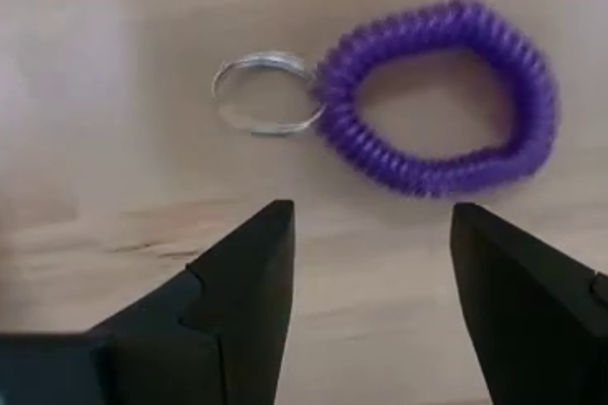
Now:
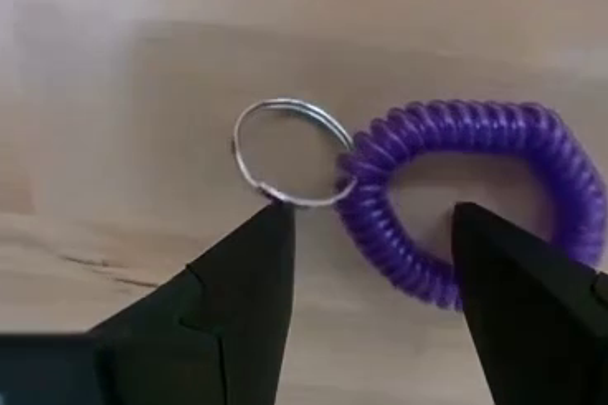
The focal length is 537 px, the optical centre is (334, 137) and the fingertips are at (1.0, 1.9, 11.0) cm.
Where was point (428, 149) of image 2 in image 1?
[379, 62]
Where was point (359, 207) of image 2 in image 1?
[336, 126]
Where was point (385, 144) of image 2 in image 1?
[342, 68]
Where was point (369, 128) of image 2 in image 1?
[325, 57]
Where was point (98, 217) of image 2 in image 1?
[131, 204]
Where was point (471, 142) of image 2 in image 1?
[412, 46]
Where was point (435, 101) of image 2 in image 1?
[375, 19]
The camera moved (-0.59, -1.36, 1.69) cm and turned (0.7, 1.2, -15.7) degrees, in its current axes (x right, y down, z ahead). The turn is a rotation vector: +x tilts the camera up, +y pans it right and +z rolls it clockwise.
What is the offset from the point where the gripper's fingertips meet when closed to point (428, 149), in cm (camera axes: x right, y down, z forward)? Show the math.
In image 1: (379, 62)
Lens distortion: small
Corrected for the turn = (379, 62) rotated by (-0.7, -1.2, 15.7) degrees = (385, 82)
Disparity in y = 82 − 149 = -67 px
Pixels from centre = 82 − 137 = -55 px
Depth = (focal length × move down − pixels from centre × move ahead) ÷ disparity = (537 × (-1.36) − (-55) × 1.69) ÷ (-67) = (-730.32 − (-92.95)) ÷ (-67) = -637.37 ÷ (-67) = 9.5 cm
Right of the camera = (x − centre x) × depth ÷ focal length = (428 − 334) × 9.5 ÷ 537 = 1.7 cm
Down from the camera = (y − centre y) × depth ÷ focal length = (149 − 137) × 9.5 ÷ 537 = 0.2 cm
From the fingertips = (right, down, depth) − fingertips = (1.7, 0.2, 9.5) − (1.0, 1.9, 11.0) = (0.7, -1.7, -1.5) cm
Would closing now pinch that exact spot? no
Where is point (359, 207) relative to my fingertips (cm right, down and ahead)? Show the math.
In image 1: (336, 126)
Lens distortion: small
Corrected for the turn = (336, 126) rotated by (-0.7, -1.2, 15.7) degrees = (327, 132)
Disparity in y = 132 − 207 = -75 px
Pixels from centre = 132 − 137 = -5 px
Depth = (focal length × move down − pixels from centre × move ahead) ÷ disparity = (537 × (-1.36) − (-5) × 1.69) ÷ (-75) = (-730.32 − (-8.45)) ÷ (-75) = -721.87 ÷ (-75) = 9.6 cm
Right of the camera = (x − centre x) × depth ÷ focal length = (359 − 334) × 9.6 ÷ 537 = 0.4 cm
Down from the camera = (y − centre y) × depth ÷ focal length = (207 − 137) × 9.6 ÷ 537 = 1.3 cm
From the fingertips = (right, down, depth) − fingertips = (0.4, 1.3, 9.6) − (1.0, 1.9, 11.0) = (-0.6, -0.6, -1.4) cm
Would closing now pinch that exact spot? maybe
